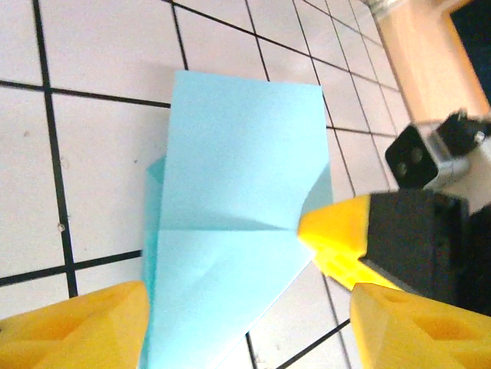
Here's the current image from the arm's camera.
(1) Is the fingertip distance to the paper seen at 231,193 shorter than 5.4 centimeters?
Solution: nope
